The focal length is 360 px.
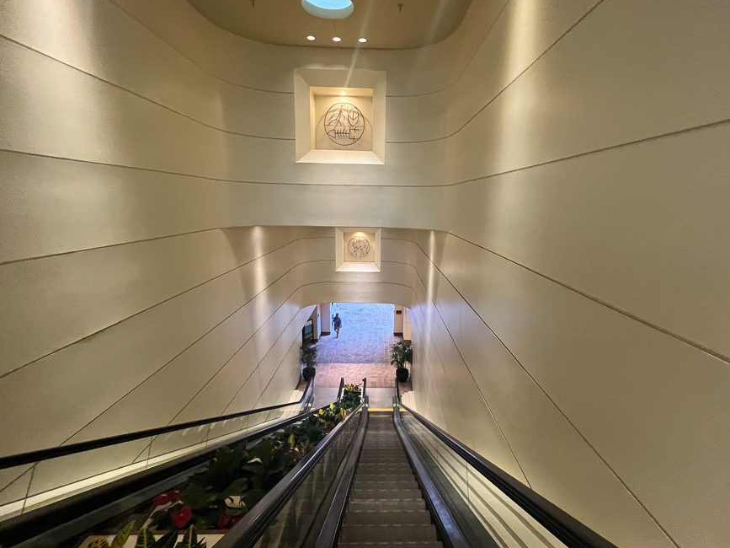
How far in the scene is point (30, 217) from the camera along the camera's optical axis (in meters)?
2.46

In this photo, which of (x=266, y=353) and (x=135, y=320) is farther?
(x=266, y=353)

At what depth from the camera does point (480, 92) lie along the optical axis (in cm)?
345

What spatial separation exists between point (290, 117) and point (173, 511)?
530 cm

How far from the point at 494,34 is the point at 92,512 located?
13.1 ft

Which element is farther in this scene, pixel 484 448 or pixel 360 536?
pixel 484 448

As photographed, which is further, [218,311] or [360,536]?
[218,311]

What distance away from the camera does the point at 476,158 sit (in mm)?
3533

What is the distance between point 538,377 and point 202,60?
206 inches

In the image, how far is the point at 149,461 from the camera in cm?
300

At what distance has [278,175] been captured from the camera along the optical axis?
589cm

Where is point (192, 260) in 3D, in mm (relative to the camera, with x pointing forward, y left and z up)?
(4556, 2054, 166)

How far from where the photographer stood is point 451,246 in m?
4.78

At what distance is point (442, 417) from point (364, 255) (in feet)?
14.7

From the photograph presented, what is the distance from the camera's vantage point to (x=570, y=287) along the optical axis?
1.67 m

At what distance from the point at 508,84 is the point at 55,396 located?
3.84 meters

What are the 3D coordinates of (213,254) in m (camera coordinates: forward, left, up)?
(5.13, 2.04, 0.27)

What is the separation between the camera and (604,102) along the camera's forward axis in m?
1.44

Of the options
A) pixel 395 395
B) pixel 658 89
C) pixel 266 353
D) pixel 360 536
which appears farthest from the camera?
pixel 395 395

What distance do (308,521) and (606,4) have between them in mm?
2659

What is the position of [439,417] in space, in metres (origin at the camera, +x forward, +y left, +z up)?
(6.23, -1.32, -2.49)

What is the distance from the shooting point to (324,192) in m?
6.03

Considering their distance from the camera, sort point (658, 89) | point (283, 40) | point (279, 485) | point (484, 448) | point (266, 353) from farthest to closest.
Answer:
point (266, 353), point (283, 40), point (484, 448), point (279, 485), point (658, 89)
